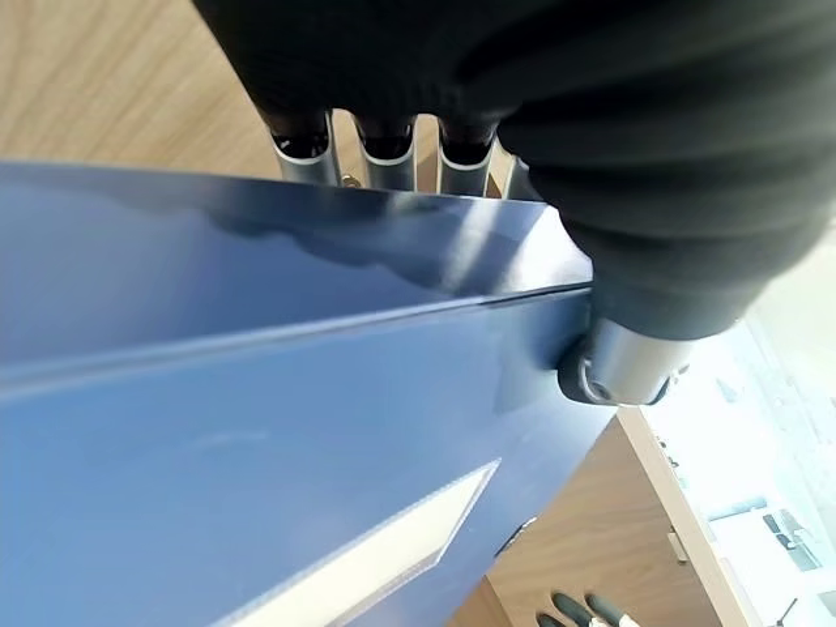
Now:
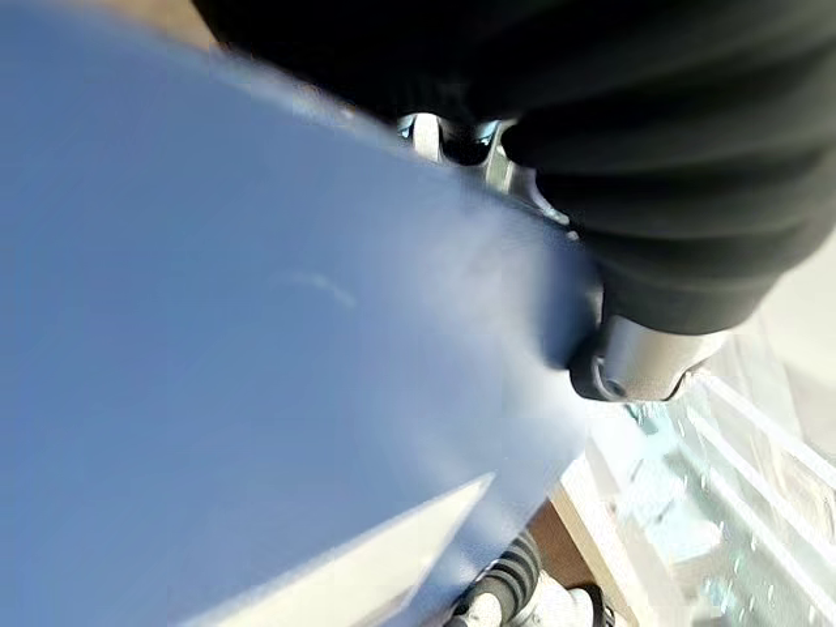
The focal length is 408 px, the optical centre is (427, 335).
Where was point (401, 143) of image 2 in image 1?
moved
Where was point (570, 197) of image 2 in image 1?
on the gripper
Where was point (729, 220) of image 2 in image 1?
on the gripper
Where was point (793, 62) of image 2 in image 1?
on the gripper
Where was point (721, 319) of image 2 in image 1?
on the gripper
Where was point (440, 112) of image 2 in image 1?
on the gripper
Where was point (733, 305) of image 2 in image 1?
on the gripper
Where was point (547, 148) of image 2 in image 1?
on the gripper
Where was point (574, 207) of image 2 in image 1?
on the gripper
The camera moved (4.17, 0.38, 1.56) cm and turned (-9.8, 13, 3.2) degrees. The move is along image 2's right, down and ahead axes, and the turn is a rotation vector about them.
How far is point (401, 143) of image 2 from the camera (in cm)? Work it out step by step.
Match in image 1: it moved, so can't triangulate
Estimated depth ~ 6.4 cm
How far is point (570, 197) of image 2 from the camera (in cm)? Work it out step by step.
Match in image 1: it moves with the camera, so can't triangulate
Estimated depth ~ 7.1 cm
